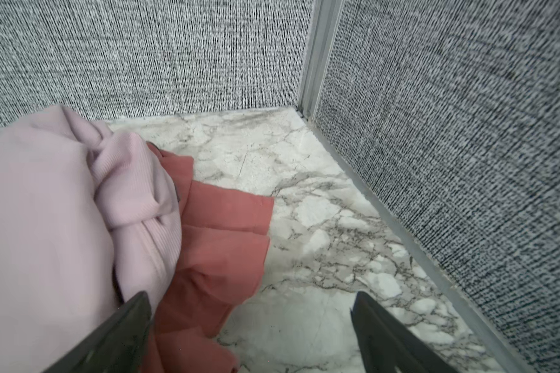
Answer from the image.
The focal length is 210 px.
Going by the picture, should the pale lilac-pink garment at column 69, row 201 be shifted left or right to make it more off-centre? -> left
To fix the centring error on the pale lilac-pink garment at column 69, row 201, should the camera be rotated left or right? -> left
